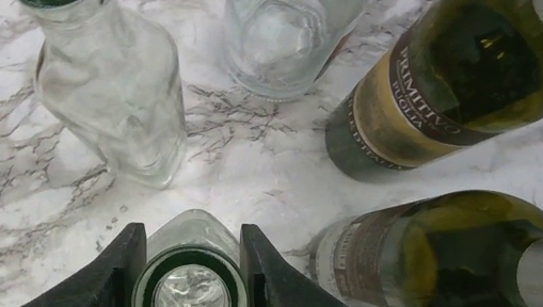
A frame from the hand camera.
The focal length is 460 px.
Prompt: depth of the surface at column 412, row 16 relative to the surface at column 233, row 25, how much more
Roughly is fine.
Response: It's 5 inches farther away.

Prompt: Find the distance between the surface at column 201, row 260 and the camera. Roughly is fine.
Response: Roughly 4 inches.

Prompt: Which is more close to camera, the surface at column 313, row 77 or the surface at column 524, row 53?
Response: The surface at column 524, row 53 is closer to the camera.

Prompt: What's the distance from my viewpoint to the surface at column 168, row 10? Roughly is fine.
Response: The depth is 16 inches.

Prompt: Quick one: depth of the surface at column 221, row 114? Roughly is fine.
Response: Its depth is about 15 inches.

